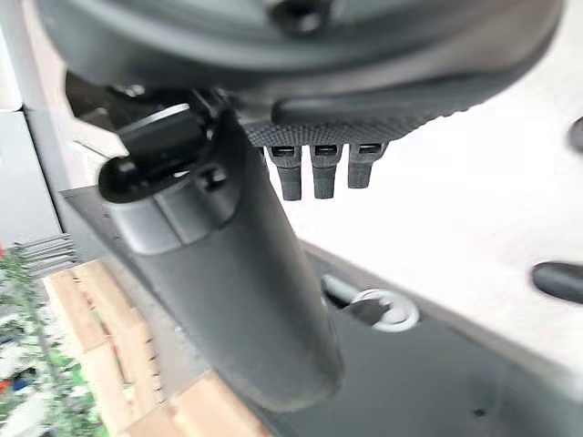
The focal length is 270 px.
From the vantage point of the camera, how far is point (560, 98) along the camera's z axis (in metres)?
0.385

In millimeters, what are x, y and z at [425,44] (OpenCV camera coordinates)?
(21, -28, 42)

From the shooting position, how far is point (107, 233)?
2.854 ft

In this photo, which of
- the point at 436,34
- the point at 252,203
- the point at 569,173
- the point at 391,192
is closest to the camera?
the point at 436,34

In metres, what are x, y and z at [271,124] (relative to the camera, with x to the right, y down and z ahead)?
(-0.005, -0.027, 0.072)

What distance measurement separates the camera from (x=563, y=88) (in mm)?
379

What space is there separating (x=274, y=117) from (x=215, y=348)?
2.26 inches

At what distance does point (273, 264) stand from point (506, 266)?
0.583m

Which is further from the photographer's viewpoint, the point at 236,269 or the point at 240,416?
the point at 240,416

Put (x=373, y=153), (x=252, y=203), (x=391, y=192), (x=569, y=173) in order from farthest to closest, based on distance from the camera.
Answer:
(x=391, y=192), (x=569, y=173), (x=373, y=153), (x=252, y=203)

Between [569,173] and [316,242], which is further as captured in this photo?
[316,242]

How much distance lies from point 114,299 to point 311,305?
2.915ft

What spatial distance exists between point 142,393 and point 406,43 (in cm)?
95.8

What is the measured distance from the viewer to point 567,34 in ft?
1.164

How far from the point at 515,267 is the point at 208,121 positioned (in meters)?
0.602

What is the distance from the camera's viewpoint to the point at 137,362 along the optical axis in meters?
0.701

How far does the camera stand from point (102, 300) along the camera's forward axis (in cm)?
78.0

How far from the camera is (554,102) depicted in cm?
39.0

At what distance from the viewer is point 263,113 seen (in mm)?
63

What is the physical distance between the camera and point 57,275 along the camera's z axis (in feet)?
2.803

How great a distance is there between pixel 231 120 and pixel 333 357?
72mm

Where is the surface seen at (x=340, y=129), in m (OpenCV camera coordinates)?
(0.015, -0.029, 0.080)

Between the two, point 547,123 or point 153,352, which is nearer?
point 547,123
